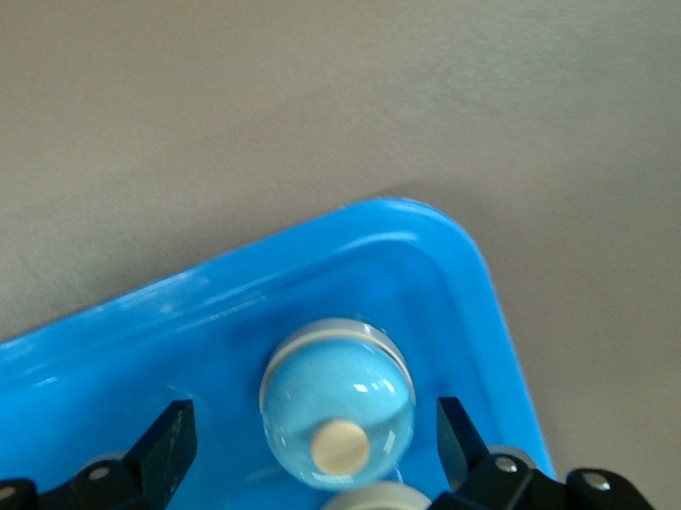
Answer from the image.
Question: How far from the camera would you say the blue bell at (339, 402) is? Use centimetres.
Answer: 14.2 cm

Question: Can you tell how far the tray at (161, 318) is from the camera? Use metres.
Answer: 0.144 m

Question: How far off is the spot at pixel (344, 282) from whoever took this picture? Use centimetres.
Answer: 17.2 cm

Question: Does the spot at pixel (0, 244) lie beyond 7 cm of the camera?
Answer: Yes

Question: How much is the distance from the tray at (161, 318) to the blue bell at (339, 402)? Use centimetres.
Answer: 6.9 cm

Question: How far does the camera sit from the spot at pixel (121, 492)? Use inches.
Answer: 3.8 in

